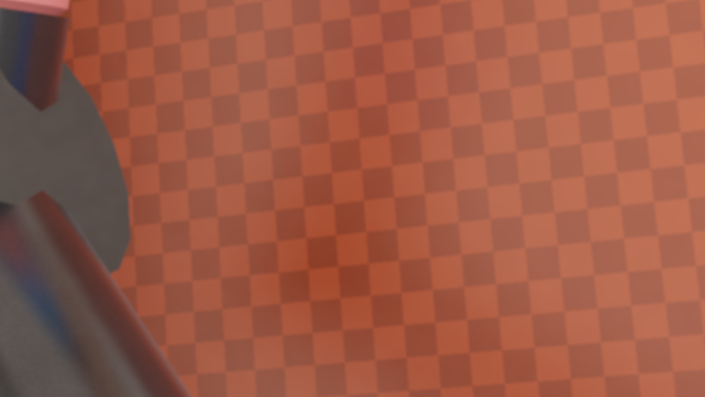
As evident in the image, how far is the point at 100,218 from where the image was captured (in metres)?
0.452

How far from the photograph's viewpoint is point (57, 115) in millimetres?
449

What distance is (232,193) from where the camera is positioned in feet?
2.155

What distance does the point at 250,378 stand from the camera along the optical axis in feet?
2.113

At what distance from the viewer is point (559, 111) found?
61.1 cm

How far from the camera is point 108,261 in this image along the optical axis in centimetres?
44.6

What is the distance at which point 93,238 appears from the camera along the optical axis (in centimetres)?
44.2

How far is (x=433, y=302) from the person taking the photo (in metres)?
0.620

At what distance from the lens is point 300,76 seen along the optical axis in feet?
2.139
